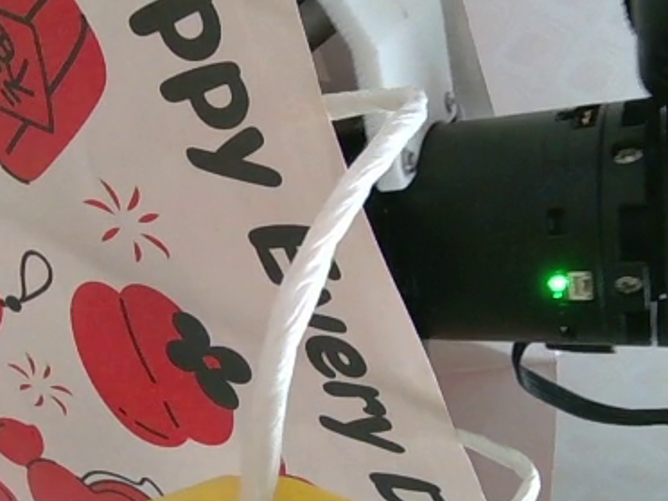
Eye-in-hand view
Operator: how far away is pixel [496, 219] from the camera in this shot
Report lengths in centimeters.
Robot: 16.0 cm.
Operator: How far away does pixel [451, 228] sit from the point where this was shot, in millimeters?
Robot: 164 mm.
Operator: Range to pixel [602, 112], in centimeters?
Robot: 15.9 cm.
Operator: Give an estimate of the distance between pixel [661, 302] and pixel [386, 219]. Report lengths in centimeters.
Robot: 6.0 cm.
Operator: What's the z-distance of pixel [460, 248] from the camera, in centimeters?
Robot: 16.3 cm.
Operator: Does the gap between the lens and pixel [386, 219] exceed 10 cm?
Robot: Yes.
